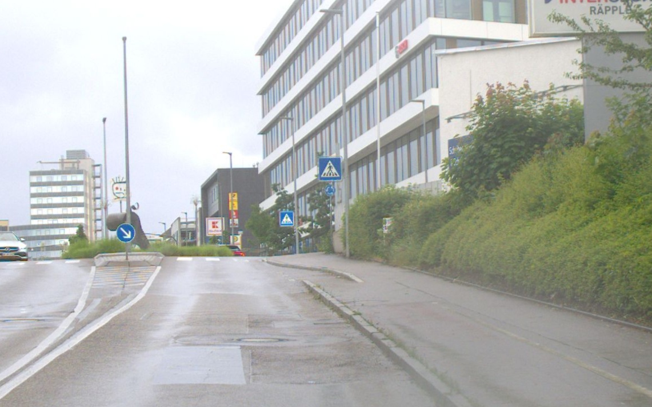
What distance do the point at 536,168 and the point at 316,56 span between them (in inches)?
1096

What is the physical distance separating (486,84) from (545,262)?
86.0ft

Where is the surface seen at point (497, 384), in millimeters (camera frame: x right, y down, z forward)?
(1322, 1387, 15095)

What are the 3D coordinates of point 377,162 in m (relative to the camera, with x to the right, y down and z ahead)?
(1.68, -1.33, 64.00)

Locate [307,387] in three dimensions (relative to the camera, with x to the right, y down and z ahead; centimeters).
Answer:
(-16, 157, 1678)

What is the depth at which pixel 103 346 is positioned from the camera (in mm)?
22031

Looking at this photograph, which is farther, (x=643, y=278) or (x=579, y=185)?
(x=579, y=185)

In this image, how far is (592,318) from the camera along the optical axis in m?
22.0

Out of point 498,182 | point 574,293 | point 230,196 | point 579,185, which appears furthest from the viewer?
point 230,196

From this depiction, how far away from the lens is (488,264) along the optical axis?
37.4 m

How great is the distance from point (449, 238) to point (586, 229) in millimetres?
17523

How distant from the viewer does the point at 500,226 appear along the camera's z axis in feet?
119

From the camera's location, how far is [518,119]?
149ft

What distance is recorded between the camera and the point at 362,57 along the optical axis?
210ft

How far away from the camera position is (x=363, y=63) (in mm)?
63922

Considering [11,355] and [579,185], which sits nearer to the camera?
[11,355]

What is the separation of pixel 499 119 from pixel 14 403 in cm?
3066

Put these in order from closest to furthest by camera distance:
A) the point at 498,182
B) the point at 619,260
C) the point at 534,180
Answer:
the point at 619,260 < the point at 534,180 < the point at 498,182

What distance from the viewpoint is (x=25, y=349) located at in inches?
856

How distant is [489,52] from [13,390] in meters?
39.8

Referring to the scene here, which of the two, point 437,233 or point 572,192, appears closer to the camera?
point 572,192

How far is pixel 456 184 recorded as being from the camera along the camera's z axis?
161ft

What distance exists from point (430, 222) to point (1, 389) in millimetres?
35309
